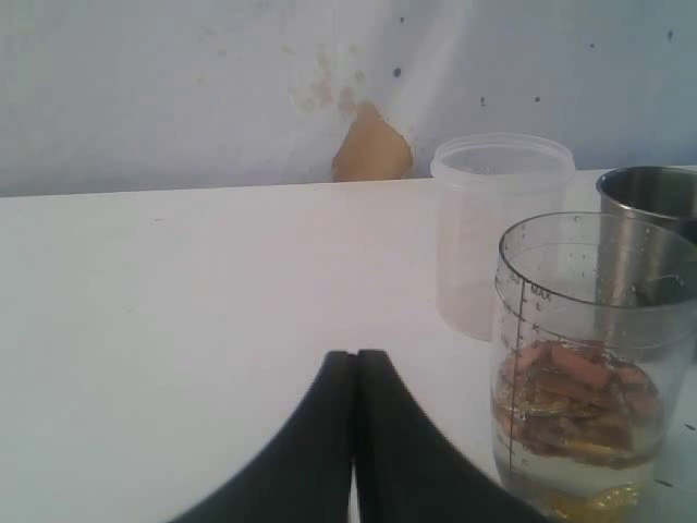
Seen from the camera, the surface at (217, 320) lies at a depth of 41.1 cm.
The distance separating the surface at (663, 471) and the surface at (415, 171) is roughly 45.8 cm.
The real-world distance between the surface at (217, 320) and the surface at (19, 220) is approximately 31.6 cm.
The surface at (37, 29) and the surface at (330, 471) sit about 67.2 cm from each other.
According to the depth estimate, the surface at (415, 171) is 68.3 cm from the camera.
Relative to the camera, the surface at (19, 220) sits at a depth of 58.1 cm.
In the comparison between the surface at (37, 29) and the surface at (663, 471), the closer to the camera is the surface at (663, 471).
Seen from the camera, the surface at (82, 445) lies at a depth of 31.0 cm.
